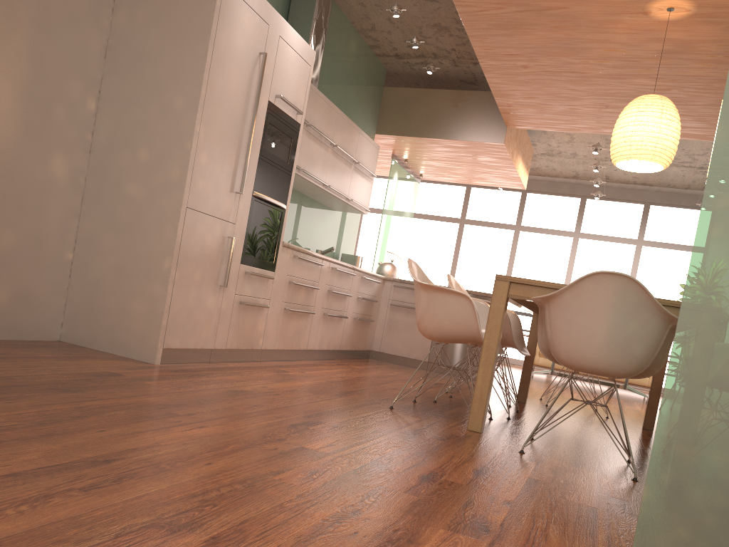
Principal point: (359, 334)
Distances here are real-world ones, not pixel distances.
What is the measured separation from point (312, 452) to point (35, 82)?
2.61 meters

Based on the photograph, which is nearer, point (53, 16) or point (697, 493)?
point (697, 493)

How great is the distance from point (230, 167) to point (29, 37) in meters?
1.20

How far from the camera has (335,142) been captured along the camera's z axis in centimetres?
580

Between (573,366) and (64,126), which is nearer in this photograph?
(573,366)

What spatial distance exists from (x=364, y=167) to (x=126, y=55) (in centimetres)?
310

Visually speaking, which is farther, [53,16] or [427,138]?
[427,138]

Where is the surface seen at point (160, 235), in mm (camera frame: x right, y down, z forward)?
(-1122, -558, 3538)

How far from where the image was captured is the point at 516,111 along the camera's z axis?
6461 mm

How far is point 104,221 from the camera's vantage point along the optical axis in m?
3.69

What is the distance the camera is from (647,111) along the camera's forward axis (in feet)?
13.0

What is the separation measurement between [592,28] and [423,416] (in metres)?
3.16

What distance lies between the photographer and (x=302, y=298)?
16.6 feet

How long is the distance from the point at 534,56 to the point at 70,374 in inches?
171

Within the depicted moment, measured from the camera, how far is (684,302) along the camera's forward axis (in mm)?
1594

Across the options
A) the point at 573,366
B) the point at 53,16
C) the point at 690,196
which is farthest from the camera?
the point at 690,196

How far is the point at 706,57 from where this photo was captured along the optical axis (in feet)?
15.2

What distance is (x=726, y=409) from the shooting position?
1554 millimetres

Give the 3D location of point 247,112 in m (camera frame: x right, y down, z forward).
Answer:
(-0.70, -1.37, 3.90)

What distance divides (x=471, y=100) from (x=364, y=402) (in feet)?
16.1

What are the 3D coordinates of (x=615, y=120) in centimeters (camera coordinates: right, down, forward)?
(252, -212, 620)

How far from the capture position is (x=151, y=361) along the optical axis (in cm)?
354

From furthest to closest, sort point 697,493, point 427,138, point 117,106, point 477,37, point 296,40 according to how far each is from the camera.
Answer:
point 427,138, point 477,37, point 296,40, point 117,106, point 697,493
